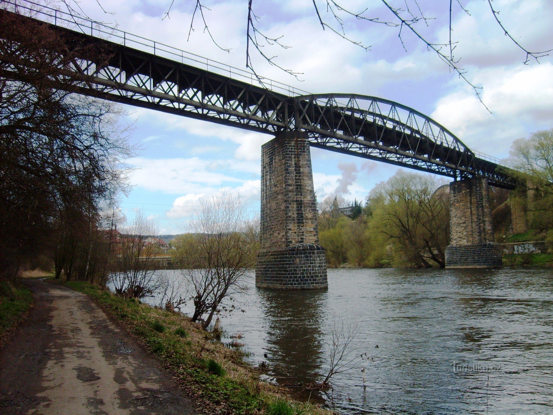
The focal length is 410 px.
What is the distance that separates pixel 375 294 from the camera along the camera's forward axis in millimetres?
24266

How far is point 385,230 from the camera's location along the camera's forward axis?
5594 centimetres

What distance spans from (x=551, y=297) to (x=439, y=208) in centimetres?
3975

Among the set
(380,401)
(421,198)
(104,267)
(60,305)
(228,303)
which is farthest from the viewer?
(421,198)

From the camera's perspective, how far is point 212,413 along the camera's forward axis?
5258 millimetres

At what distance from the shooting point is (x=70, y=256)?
31.9 metres

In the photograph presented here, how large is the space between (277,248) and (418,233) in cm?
3349

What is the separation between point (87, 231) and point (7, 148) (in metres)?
9.56

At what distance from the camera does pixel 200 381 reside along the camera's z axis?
6.47 m

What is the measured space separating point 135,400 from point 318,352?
5933 mm

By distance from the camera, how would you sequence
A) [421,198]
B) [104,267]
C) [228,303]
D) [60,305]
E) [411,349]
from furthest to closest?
[421,198] → [104,267] → [228,303] → [60,305] → [411,349]

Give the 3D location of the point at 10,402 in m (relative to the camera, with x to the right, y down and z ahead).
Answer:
(-3.56, 2.61, 5.46)

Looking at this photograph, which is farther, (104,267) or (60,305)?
(104,267)

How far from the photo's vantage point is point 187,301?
75.8 ft

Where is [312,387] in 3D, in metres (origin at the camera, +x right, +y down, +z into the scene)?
(0.69, 3.47, 7.86)

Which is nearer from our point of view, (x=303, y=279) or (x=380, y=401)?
(x=380, y=401)

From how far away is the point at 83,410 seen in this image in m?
5.25

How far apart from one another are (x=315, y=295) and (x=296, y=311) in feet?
20.5

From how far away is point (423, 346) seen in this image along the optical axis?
10.8 meters

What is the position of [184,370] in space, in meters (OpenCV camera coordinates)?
(-1.57, 2.80, 7.00)

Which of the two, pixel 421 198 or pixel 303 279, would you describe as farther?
pixel 421 198

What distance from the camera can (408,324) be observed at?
13875 mm

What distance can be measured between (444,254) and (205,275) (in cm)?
4671
